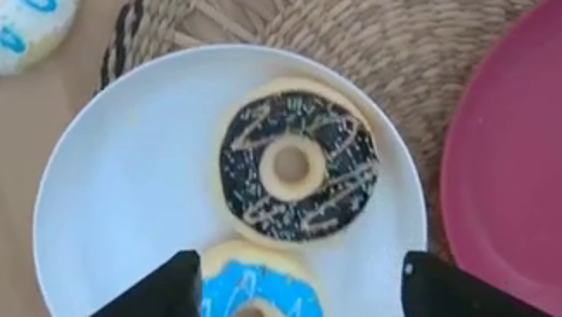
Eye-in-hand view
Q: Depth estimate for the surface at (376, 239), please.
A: It's 28.3 centimetres away.
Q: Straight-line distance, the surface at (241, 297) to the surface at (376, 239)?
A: The distance is about 7.3 centimetres.
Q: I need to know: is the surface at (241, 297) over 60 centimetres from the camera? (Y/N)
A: N
